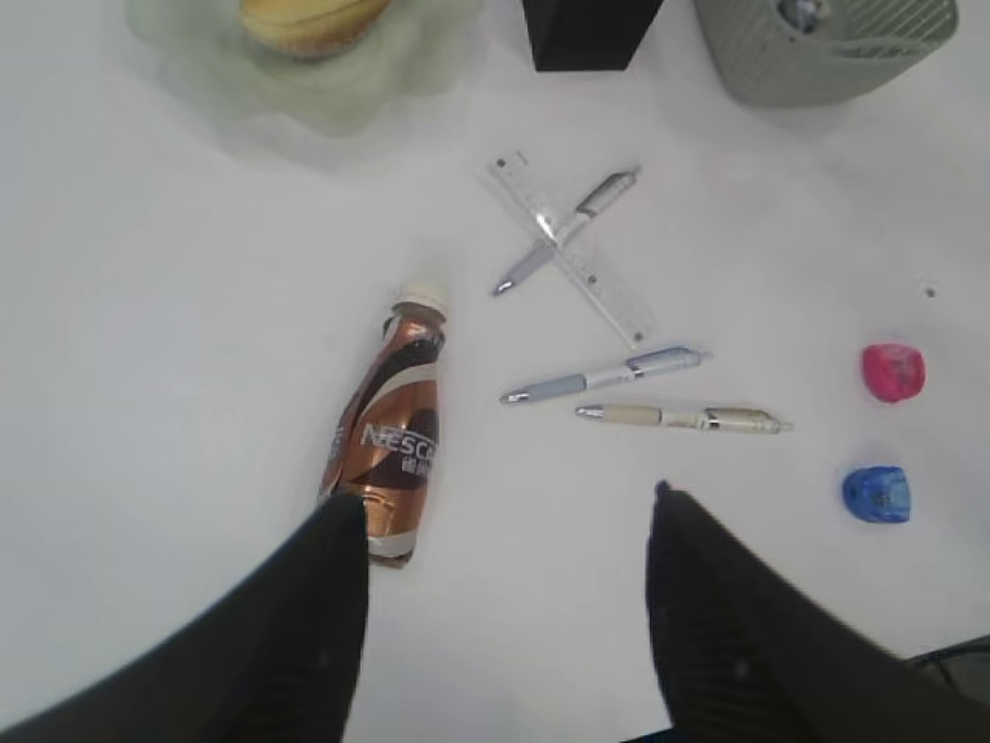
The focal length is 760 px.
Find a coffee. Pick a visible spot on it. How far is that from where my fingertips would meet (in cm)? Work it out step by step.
Where the fingertips would meet: at (510, 546), depth ~ 12.0 cm
Coffee: at (395, 435), depth ~ 40.8 cm
Forward = object depth - fingertip depth = 40.8 - 12.0 = 28.8 cm
Right of the fingertips ~ -5.6 cm
Down from the fingertips ~ 1.6 cm
Straight-line distance = sqrt(forward**2 + right**2 + down**2) = sqrt(28.8**2 + (-5.6)**2 + 1.6**2) = 29.4 cm
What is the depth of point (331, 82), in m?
0.523
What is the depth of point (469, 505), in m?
0.462
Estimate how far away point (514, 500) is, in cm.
46.9
